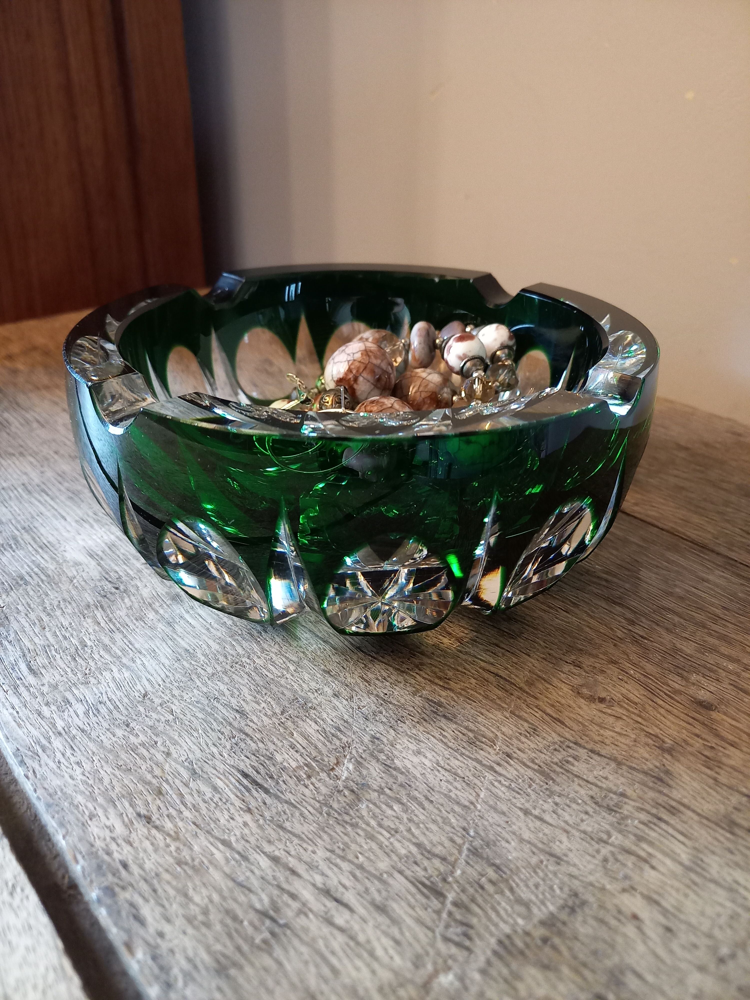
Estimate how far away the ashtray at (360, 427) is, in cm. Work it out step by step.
Endpoints: (71, 420), (652, 420)
True size ≈ 17.9 cm
Size in pixels = 652 - 71 = 581 px
Focal length ≈ 720 px
Distance = focal length · true size / size in pixels = 720 · 17.9 / 581 = 22.2 cm
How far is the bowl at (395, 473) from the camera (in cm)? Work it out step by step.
Endpoints: (70, 421), (650, 421)
True size ≈ 17.9 cm
Size in pixels = 650 - 70 = 580 px
Distance = focal length · true size / size in pixels = 720 · 17.9 / 580 = 22.2 cm
